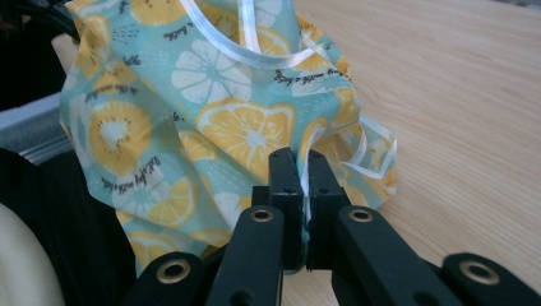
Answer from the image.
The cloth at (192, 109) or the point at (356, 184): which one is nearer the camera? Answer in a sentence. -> Of the cloth at (192, 109) and the point at (356, 184), the one in front from the camera's view is the cloth at (192, 109).
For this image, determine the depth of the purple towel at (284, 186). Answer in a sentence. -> There isn't a purple towel in this view.
